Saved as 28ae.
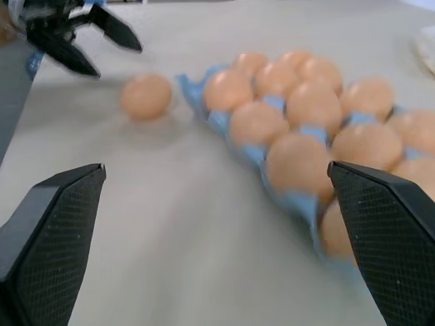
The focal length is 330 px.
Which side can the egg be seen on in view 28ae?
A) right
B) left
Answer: B
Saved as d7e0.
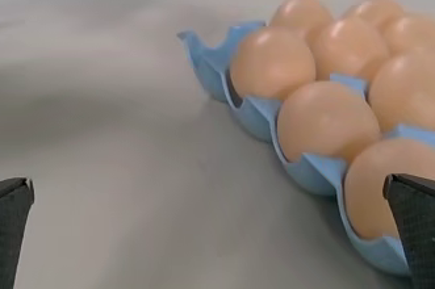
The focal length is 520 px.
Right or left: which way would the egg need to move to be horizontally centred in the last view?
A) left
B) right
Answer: A
